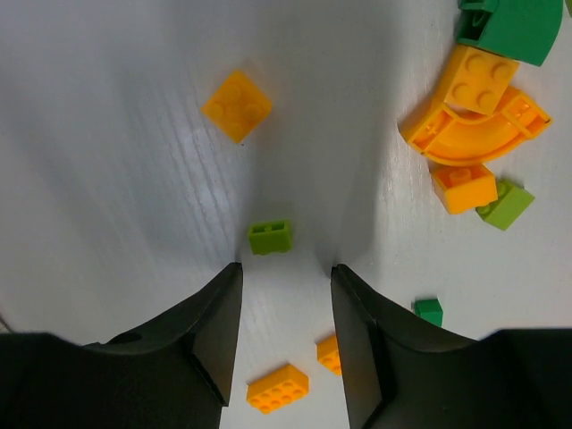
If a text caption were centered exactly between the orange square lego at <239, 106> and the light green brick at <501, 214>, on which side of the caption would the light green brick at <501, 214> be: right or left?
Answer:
Right.
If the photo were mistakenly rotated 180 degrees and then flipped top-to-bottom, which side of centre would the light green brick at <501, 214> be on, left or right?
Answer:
Left.
